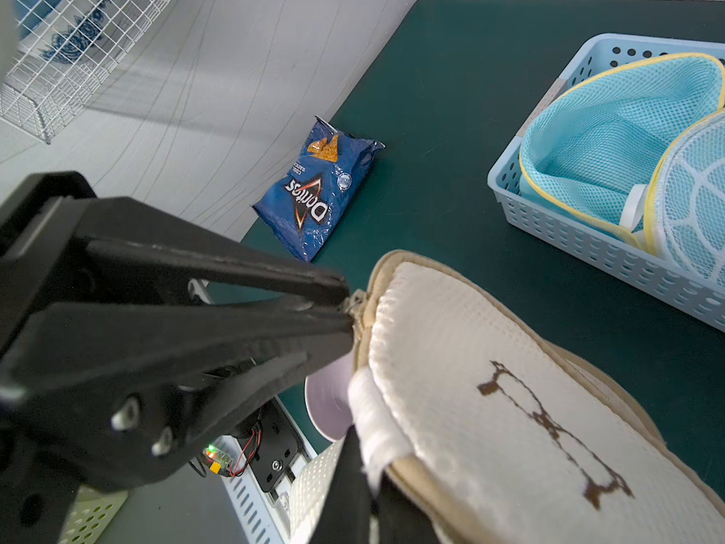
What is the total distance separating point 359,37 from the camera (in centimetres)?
64.5

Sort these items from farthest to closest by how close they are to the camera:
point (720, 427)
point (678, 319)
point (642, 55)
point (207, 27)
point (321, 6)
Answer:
1. point (321, 6)
2. point (207, 27)
3. point (642, 55)
4. point (678, 319)
5. point (720, 427)

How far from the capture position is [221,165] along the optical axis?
602mm

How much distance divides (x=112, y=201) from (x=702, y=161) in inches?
16.34

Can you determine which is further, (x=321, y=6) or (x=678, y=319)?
(x=321, y=6)

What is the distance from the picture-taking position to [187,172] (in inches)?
22.50

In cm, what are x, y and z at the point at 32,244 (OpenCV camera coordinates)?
(-8.6, -0.7, 8.7)

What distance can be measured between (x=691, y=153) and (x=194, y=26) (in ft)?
2.05

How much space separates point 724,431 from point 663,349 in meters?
0.07

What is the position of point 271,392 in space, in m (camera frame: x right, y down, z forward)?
(-0.030, 0.038, 0.113)

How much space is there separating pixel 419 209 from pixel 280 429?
34.4 cm

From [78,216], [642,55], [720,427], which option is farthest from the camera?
[642,55]

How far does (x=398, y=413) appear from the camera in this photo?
0.276 feet

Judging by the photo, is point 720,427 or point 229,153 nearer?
point 720,427

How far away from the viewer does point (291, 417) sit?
453 mm

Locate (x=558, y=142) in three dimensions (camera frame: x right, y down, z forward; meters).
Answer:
(0.216, -0.133, 0.351)

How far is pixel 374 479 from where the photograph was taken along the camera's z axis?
70 millimetres

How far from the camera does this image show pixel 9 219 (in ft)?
0.30

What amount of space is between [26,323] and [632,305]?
1.403 ft

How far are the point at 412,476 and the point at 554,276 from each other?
36.5 centimetres

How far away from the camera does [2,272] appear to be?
3.24 inches

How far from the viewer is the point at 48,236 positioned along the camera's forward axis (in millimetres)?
88
